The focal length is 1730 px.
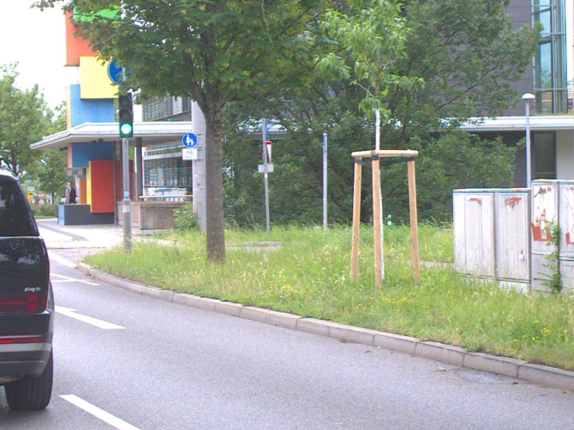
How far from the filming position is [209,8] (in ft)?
82.8

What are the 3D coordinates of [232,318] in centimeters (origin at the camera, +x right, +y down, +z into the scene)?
(-63, 118, 1976)

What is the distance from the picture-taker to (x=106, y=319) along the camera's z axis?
779 inches

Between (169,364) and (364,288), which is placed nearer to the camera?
(169,364)

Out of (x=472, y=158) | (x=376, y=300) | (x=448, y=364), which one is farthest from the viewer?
(x=472, y=158)

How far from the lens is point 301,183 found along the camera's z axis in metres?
48.6

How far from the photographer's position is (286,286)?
71.4ft

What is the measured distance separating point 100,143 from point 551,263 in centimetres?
4920

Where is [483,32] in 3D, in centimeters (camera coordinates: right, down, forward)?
(595, -549, 5235)

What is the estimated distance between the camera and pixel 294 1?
26.5 meters

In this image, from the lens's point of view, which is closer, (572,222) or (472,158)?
(572,222)

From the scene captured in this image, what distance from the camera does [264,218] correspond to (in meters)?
50.1

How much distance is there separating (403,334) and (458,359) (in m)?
1.49

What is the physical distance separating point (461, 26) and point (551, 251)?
1189 inches

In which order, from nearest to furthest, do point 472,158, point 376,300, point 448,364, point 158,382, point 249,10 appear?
point 158,382 → point 448,364 → point 376,300 → point 249,10 → point 472,158

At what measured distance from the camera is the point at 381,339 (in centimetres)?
1633

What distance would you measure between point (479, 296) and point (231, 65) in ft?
29.1

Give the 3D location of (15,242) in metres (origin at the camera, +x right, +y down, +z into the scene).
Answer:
(-1.62, 0.16, 10.31)

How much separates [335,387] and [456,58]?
36.0 meters

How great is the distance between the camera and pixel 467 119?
50177 millimetres

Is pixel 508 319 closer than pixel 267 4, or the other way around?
pixel 508 319

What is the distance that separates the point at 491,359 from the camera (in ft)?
46.4

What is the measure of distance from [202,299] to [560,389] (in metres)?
9.92
